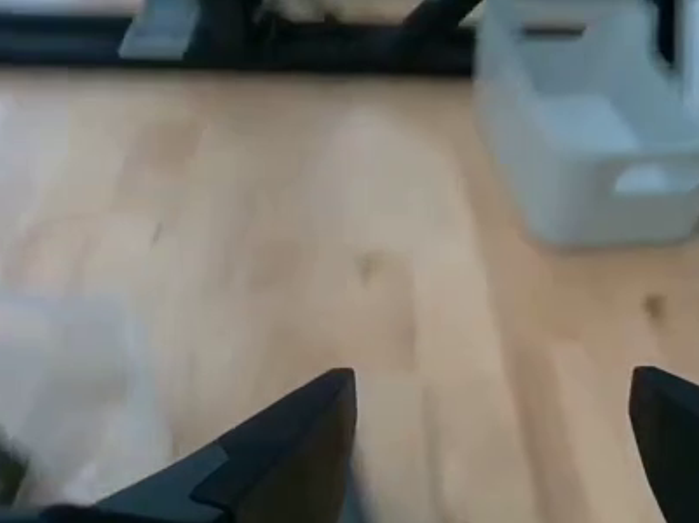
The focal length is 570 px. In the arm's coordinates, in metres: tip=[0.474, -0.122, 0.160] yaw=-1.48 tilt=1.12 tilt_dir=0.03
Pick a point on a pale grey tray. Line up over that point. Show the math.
Pale grey tray: pixel (605, 124)
Where the gripper would land: below the picture
Gap right in the picture ~ 0.146 m
Gap up in the picture ~ 0.367 m
Picture right, in the arm's axes = (cos(yaw), sin(yaw)) = (cos(-1.48), sin(-1.48)) = (0.091, -0.996)
Picture up, in the arm's axes = (-sin(yaw), cos(yaw)) = (0.996, 0.091)
Move = gap right * picture right + gap up * picture up = 0.146 * (0.091, -0.996) + 0.367 * (0.996, 0.091) = (0.379, -0.112) m
New position = tip + move = (0.474, -0.122) + (0.379, -0.112) = (0.853, -0.234) m
Distance to move = sqrt(0.379**2 + (-0.112)**2) = 0.395 m
Lined up before moving (within 0.02 m)? 0.395 >= 0.02, so no
